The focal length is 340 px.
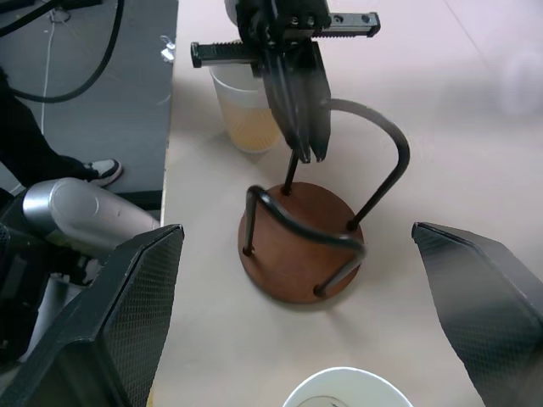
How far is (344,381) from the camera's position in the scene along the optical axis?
7.40 inches

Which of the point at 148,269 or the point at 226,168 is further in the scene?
the point at 226,168

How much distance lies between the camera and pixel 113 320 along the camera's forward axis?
0.060 m

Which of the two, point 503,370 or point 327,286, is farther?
point 327,286

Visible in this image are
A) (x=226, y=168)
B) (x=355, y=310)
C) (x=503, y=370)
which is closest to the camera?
(x=503, y=370)

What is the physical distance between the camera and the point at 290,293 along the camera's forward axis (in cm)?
26.3

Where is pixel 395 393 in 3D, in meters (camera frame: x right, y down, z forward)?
(0.064, 0.095, 0.168)

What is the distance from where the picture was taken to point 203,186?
12.53 inches

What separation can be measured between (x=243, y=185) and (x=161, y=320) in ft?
0.794

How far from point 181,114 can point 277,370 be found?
0.880 feet

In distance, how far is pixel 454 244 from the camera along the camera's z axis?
0.082m

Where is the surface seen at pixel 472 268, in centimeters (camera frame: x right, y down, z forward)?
(4.6, 1.4, 7.5)

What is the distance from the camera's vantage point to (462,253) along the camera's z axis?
3.09 inches

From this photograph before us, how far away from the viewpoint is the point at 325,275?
0.272 metres

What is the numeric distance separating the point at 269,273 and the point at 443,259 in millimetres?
193

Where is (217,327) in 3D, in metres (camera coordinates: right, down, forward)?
(-0.038, 0.094, 0.255)

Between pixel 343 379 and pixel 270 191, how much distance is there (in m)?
0.169

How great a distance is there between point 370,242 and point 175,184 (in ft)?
0.604

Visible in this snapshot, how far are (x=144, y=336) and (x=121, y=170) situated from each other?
4.681 feet

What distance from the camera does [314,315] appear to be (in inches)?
10.24

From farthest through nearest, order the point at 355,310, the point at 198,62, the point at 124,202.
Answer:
the point at 124,202, the point at 355,310, the point at 198,62

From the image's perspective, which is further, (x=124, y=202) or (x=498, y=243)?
(x=124, y=202)

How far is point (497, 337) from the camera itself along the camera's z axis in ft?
0.220
